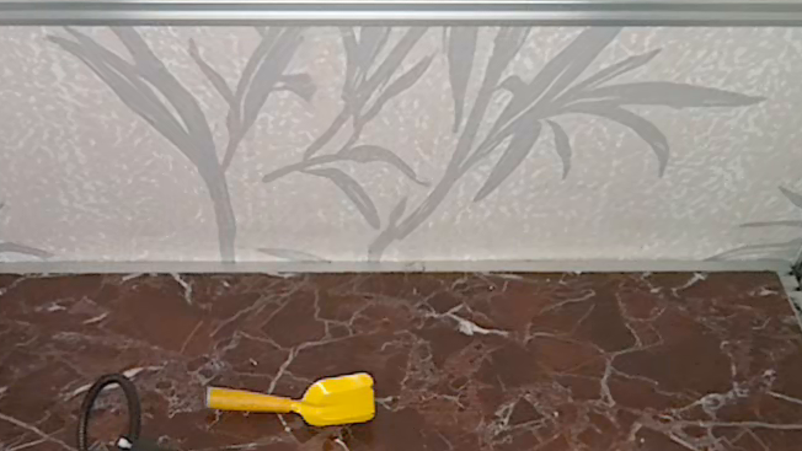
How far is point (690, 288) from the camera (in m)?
1.23
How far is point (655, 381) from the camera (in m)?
1.12
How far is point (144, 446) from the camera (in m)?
0.77
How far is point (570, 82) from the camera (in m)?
1.07
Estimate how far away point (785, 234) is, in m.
1.25
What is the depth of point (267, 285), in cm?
122.9
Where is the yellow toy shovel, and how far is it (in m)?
(338, 398), 1.102 m
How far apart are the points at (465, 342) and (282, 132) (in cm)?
35.2
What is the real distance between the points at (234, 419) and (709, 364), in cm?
60.4
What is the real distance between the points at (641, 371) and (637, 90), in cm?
34.1
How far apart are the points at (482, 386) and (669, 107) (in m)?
0.41
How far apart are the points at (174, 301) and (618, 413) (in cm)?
58.7
